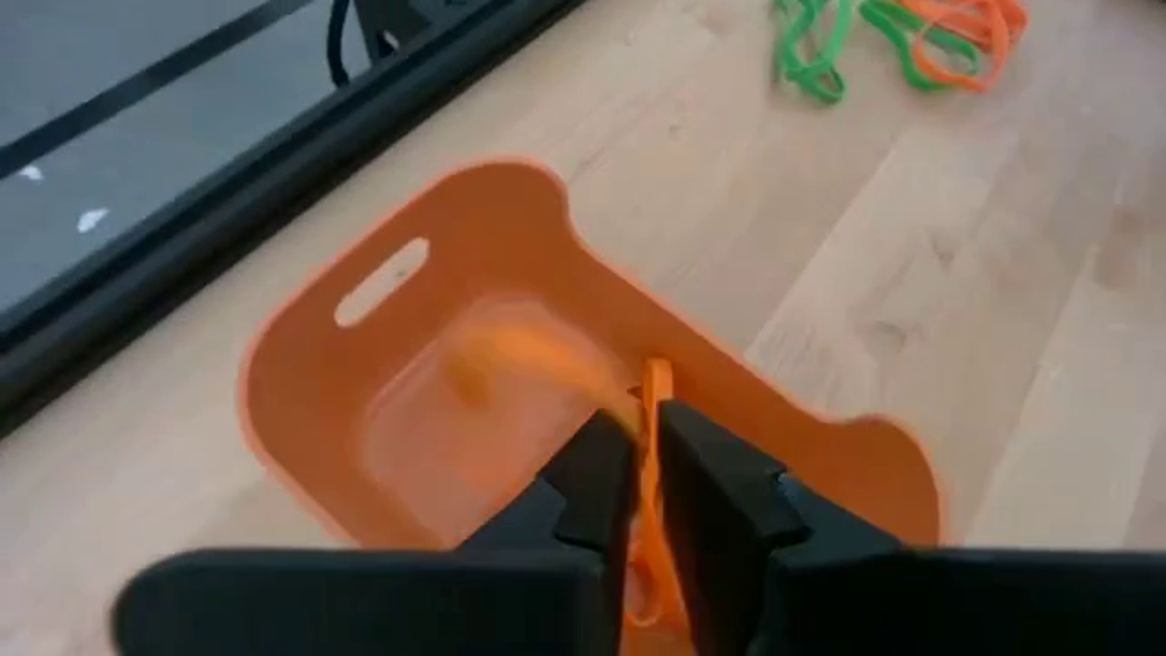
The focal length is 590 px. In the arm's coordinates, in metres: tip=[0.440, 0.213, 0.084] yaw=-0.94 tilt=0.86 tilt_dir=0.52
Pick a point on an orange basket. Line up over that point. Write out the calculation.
Orange basket: pixel (403, 465)
Spot straight below the gripper: (586, 525)
Error right in the image ~ -0.056 m
Error up in the image ~ 0.015 m
Image right, in the arm's axes = (cos(yaw), sin(yaw)) = (cos(-0.94), sin(-0.94)) = (0.590, -0.808)
Image up, in the arm's axes = (-sin(yaw), cos(yaw)) = (0.808, 0.590)
Move = error right * image right + error up * image up = -0.056 * (0.590, -0.808) + 0.015 * (0.808, 0.590) = (-0.021, 0.054) m
Goal = tip + move = (0.440, 0.213) + (-0.021, 0.054) = (0.419, 0.267) m
Length of the move = sqrt((-0.021)**2 + 0.054**2) = 0.058 m
Lined up already (within 0.02 m)? 0.058 >= 0.02, so no
